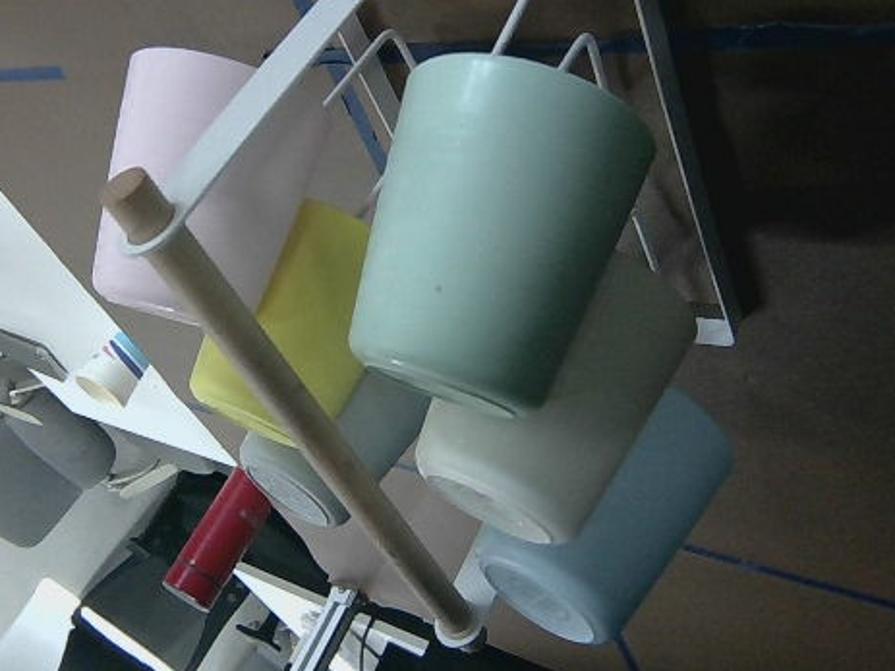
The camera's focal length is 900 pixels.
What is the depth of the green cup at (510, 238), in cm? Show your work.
True size ≈ 6.3 cm
Endpoints: (383, 187), (600, 274)
Apparent size = √((600 - 383)² + (274 - 187)²) = 234 px
Distance from the camera = focal length × true size / apparent size = 900 × 6.3 / 234 = 24.2 cm
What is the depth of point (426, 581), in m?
0.331
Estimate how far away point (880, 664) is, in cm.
58.7
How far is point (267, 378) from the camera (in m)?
0.263
